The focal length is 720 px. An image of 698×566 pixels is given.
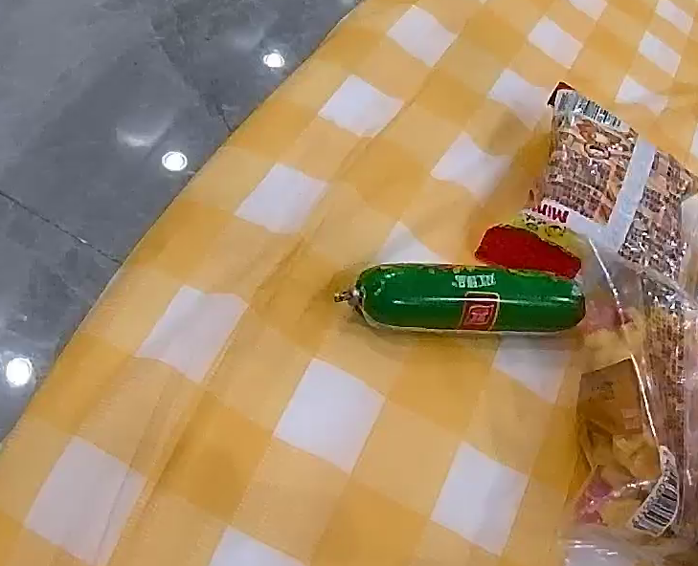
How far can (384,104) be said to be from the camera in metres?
0.298

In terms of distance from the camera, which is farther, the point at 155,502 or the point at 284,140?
the point at 284,140

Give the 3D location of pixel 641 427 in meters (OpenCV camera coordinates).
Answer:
(0.094, 0.045, 0.214)

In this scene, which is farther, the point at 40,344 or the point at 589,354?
the point at 40,344

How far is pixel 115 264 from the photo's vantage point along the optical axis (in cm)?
67.9

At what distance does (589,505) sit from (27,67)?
2.603ft

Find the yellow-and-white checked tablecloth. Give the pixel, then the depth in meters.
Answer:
[368,444], 0.223 meters

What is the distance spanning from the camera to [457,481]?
0.737 ft

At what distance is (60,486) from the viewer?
19.1 cm

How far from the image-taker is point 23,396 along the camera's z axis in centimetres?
59.3

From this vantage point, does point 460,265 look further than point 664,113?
No

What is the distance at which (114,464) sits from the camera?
0.650 ft

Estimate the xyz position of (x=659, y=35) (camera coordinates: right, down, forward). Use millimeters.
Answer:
(185, -164, 402)

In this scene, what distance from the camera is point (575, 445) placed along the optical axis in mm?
244

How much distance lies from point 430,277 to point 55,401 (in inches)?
4.96

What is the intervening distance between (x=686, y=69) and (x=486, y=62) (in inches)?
6.04

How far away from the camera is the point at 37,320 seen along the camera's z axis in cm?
63.0
